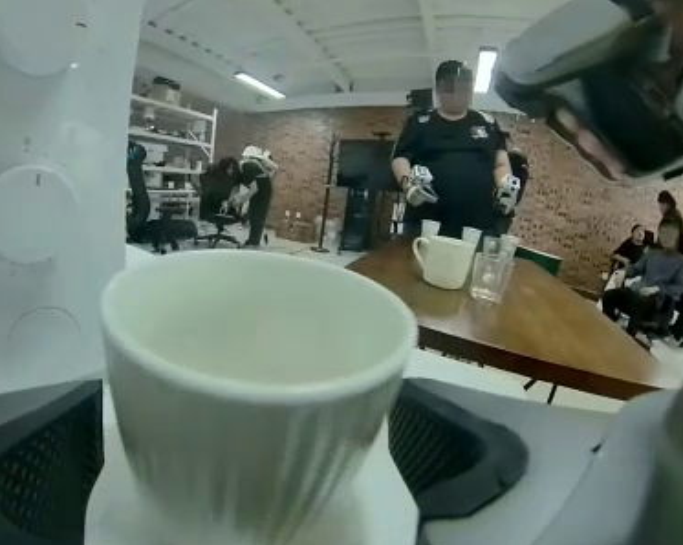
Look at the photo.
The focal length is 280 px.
> How far off is the point at column 231, row 189 from whoever took this picture? Give it in m. A rough figure will do.
3.2
> distance from camera to the point at column 400, row 99? Give it in m. A rough figure will do.
4.2
> Depth estimate for the point at column 147, row 15, please. Give it in m. A rough figure will do.
1.9
> Is the point at column 173, row 106 in front of the point at column 385, row 52, as seen from the camera?
yes
> Estimate, in the real 3D scene, the distance from the point at column 400, row 99 to the point at column 231, row 189. Give it in m. A rough figure will do.
3.2
> I want to know how far the point at column 152, row 30 is from the camera. Give it in m. A rough figure will do.
2.1
> How far off is the point at column 152, row 30 from the point at column 220, row 198? Give it in m. A rough figure will do.
2.5
> What is the depth value of the point at column 220, row 198? Give it in m. A rough figure will do.
3.2
